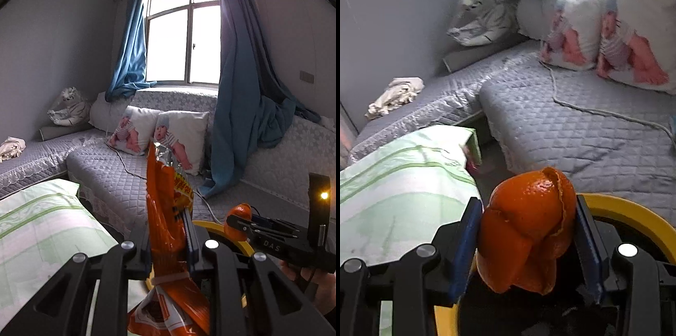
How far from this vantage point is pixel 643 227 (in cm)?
24.3

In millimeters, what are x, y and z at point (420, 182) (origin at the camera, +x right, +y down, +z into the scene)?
(-166, 30, 463)

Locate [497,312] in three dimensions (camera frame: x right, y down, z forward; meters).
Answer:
(-0.018, 0.201, 0.311)

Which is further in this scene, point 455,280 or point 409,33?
point 409,33

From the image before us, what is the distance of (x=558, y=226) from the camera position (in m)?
0.104

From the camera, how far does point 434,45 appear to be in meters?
1.988

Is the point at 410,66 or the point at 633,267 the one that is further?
the point at 410,66

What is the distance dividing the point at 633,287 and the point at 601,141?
52.4 cm

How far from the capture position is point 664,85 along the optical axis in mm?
587

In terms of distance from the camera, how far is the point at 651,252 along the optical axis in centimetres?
23.6

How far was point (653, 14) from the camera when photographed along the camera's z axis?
0.536m

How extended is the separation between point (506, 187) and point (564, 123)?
22.95 inches

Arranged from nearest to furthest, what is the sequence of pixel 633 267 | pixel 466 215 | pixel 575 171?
pixel 633 267 → pixel 466 215 → pixel 575 171

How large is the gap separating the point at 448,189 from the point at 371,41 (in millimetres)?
2074

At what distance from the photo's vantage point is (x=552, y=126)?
0.661 m

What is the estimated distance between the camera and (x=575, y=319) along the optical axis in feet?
1.076

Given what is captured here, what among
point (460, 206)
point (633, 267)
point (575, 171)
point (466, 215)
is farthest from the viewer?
point (575, 171)

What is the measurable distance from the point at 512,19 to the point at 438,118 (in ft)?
3.787

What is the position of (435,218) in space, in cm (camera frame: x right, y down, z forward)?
(-11.8, 8.3, 39.4)

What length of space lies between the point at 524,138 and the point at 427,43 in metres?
1.800

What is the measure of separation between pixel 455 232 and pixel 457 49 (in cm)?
223.5

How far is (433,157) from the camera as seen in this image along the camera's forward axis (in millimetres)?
559

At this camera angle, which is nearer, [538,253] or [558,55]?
[538,253]
